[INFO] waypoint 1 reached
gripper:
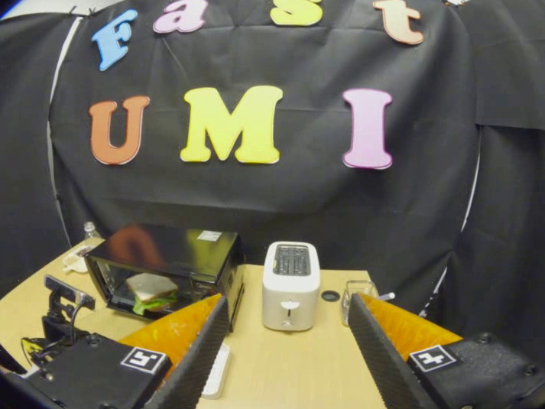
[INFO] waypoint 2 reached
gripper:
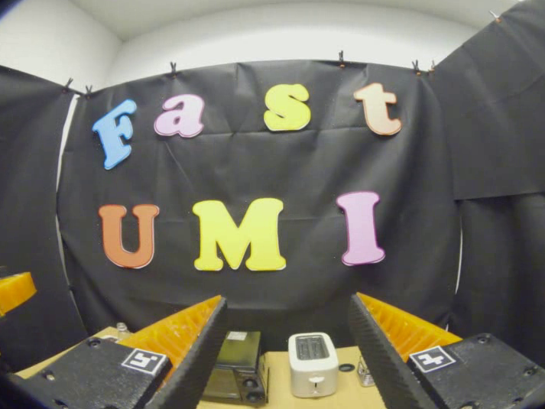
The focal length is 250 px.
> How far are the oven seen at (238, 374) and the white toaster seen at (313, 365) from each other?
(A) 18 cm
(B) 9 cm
(A) 18 cm
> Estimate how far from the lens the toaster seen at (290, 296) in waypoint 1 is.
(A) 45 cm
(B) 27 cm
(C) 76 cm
(A) 45 cm
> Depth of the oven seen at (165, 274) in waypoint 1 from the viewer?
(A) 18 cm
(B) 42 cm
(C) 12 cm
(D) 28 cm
(B) 42 cm
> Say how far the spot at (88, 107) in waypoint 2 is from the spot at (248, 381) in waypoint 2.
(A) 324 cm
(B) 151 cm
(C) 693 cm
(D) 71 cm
(B) 151 cm
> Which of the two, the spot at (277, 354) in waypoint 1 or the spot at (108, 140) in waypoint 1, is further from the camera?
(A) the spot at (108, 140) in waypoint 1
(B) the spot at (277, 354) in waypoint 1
(A) the spot at (108, 140) in waypoint 1
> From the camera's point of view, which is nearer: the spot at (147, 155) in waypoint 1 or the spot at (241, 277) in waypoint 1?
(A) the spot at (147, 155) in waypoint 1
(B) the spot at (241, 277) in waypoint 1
(B) the spot at (241, 277) in waypoint 1
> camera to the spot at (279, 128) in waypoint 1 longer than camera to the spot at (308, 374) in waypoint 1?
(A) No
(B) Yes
(B) Yes
